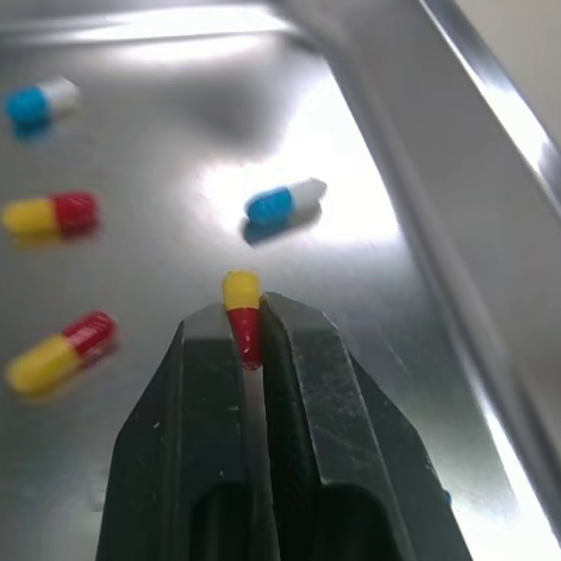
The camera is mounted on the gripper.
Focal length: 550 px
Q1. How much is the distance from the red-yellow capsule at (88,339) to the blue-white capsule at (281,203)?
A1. The red-yellow capsule at (88,339) and the blue-white capsule at (281,203) sit about 5.7 cm from each other.

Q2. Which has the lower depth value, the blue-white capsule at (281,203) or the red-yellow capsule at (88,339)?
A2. Of the blue-white capsule at (281,203) and the red-yellow capsule at (88,339), nearest the camera position is the red-yellow capsule.

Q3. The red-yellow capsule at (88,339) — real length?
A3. In the real world, the longest dimension of the red-yellow capsule at (88,339) is about 2.4 cm.

